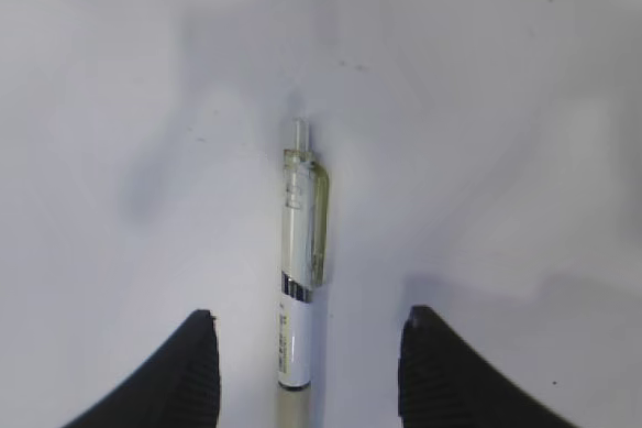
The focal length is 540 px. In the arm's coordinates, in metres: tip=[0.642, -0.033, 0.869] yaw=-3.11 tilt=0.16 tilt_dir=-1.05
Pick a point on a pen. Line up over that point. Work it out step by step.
Pen: at (305, 176)
Spot straight below the gripper: (316, 230)
Gap right in the picture ≈ -0.004 m
Gap up in the picture ≈ 0.018 m
Picture right, in the arm's axes = (cos(yaw), sin(yaw)) = (cos(-3.11), sin(-3.11)) = (-1.000, -0.032)
Picture up, in the arm's axes = (-sin(yaw), cos(yaw)) = (0.032, -1.000)
Move = gap right * picture right + gap up * picture up = -0.004 * (-1.000, -0.032) + 0.018 * (0.032, -1.000) = (0.005, -0.018) m
Target = tip + move = (0.642, -0.033) + (0.005, -0.018) = (0.647, -0.051) m
Distance to move = sqrt(0.005^2 + (-0.018)^2) = 0.019 m
Lined up to begin with (within 0.02 m)? 0.019 < 0.02, so yes
